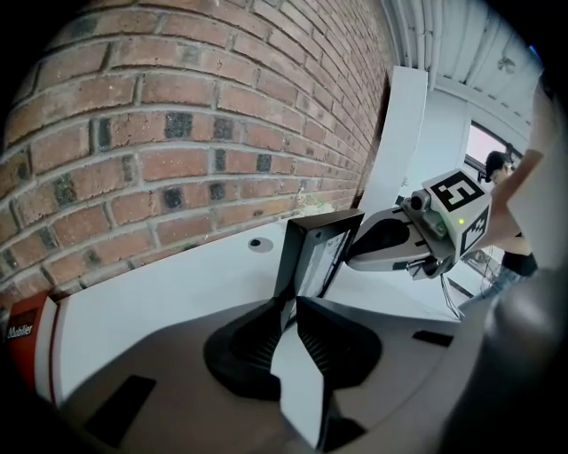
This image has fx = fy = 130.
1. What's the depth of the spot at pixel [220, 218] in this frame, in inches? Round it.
~11 in
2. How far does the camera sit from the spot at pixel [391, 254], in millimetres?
~134 mm
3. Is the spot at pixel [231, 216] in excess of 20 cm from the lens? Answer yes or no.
Yes
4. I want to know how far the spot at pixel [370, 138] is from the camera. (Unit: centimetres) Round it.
~76 cm
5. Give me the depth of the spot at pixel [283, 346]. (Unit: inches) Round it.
~5 in
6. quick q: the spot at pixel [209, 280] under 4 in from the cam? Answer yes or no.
No
